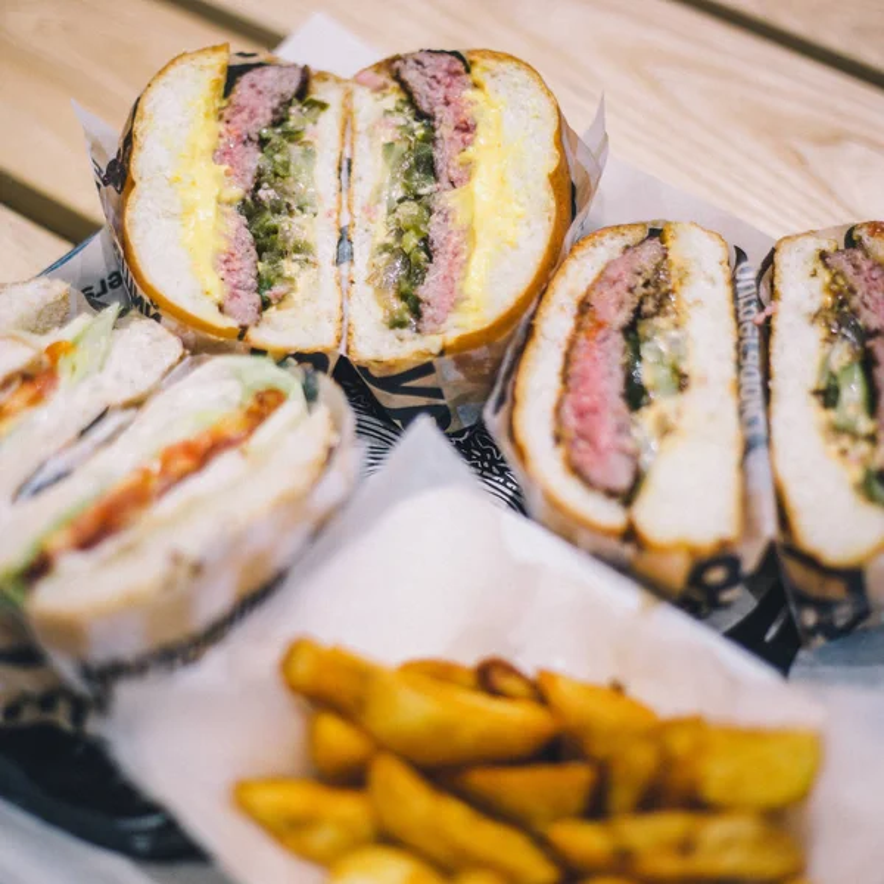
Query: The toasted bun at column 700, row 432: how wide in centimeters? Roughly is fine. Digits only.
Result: 6
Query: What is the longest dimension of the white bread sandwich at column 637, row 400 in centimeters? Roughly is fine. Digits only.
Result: 10
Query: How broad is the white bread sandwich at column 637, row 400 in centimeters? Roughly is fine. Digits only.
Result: 6
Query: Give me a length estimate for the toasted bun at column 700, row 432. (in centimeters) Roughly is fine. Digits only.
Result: 10
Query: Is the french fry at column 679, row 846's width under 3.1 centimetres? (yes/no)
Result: Yes
